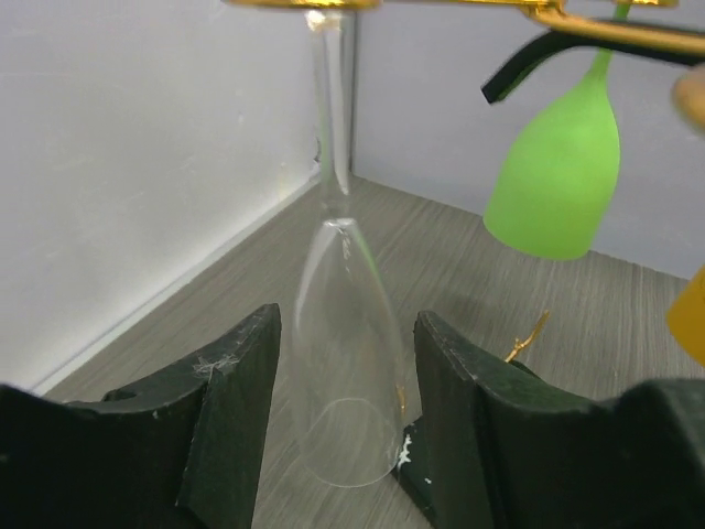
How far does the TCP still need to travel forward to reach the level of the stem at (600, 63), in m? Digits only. 0.188
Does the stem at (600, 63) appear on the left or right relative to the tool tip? right
